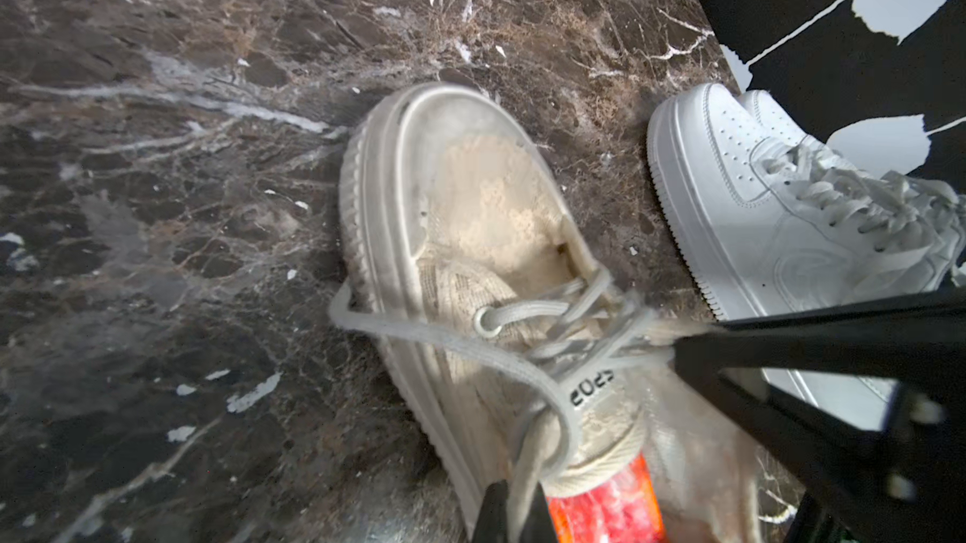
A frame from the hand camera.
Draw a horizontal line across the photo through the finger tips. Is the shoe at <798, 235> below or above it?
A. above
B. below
A.
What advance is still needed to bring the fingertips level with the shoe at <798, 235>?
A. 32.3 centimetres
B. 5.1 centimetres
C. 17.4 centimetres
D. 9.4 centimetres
C.
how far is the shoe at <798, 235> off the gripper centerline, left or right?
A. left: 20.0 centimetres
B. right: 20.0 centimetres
B.
